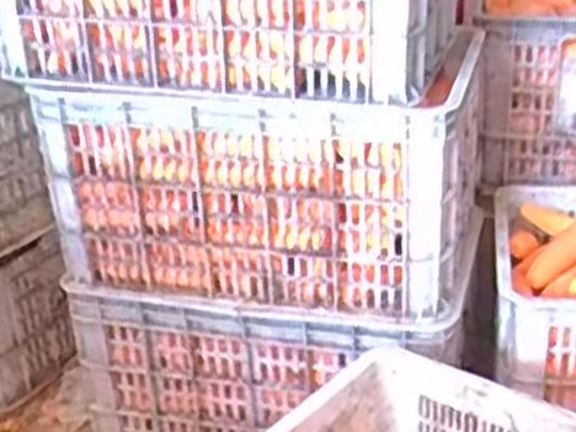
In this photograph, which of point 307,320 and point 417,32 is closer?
point 417,32

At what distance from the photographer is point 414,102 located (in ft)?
3.270

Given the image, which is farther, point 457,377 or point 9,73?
point 9,73

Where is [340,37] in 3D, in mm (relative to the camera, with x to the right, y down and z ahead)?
(54, -185, 977)

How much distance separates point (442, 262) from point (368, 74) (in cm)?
25.3

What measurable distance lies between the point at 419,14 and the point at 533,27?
0.378 meters

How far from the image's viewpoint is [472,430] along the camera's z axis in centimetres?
102.7

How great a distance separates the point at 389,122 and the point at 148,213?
33.1 cm

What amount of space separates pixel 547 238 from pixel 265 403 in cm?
49.8

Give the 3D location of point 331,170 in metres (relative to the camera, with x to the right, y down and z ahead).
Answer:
(0.049, -0.051, 1.058)

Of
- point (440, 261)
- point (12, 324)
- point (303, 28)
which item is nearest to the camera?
point (303, 28)

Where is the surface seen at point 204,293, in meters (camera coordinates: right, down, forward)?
(-0.104, 0.097, 1.186)

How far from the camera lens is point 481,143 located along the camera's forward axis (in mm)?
1361

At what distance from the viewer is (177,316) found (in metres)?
1.211

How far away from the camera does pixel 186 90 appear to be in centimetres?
106.0

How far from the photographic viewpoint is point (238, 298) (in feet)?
3.866

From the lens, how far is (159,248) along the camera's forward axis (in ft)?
3.850

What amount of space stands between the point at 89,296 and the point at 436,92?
518 millimetres

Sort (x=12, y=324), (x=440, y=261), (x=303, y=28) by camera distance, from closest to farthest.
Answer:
(x=303, y=28) → (x=440, y=261) → (x=12, y=324)

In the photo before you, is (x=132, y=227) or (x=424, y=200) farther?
(x=132, y=227)

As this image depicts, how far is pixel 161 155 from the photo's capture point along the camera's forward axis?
43.77 inches

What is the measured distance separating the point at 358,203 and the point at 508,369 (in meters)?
0.320

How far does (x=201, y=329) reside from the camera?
3.965 ft
